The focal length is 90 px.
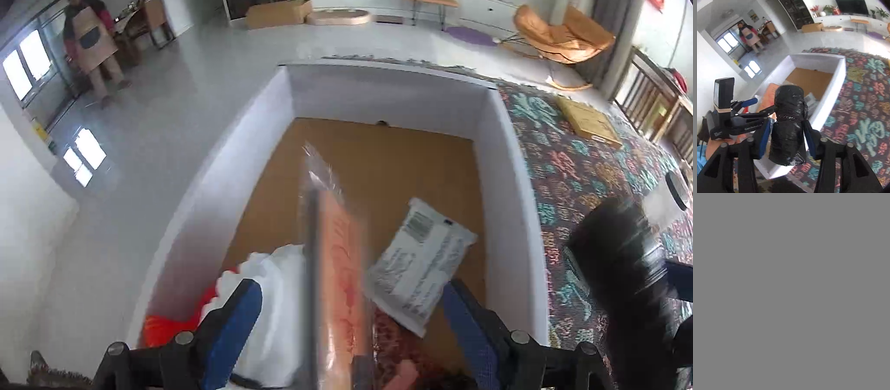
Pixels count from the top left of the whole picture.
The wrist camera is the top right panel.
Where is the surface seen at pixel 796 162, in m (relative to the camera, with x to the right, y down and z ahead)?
(0.004, 0.074, 0.083)

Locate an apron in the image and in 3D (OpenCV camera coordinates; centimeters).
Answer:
(749, 36), at (-139.0, -199.2, 227.1)

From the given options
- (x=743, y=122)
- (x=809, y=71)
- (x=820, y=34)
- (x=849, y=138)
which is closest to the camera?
(x=743, y=122)

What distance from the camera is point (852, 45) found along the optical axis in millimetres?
1242

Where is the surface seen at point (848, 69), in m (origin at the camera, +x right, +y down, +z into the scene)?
(0.265, -0.128, 0.365)

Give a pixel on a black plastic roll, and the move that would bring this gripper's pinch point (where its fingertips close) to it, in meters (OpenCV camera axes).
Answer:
[788,123], offset (0.004, -0.009, -0.027)

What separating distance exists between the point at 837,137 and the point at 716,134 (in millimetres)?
308

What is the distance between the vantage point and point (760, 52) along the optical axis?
3.10 m

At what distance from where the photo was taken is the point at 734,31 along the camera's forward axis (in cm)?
283.9

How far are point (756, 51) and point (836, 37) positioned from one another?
276.4 cm

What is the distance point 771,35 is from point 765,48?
85.8 centimetres

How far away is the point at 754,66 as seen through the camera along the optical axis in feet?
8.36

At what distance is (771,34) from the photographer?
3.27 m

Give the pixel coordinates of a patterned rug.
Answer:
(868,111)

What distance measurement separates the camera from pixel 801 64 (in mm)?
465

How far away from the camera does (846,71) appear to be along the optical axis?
366 millimetres

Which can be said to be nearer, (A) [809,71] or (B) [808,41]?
(A) [809,71]

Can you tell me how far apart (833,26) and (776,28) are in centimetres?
253.7

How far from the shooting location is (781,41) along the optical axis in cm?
287.4

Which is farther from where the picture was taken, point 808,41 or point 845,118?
point 808,41
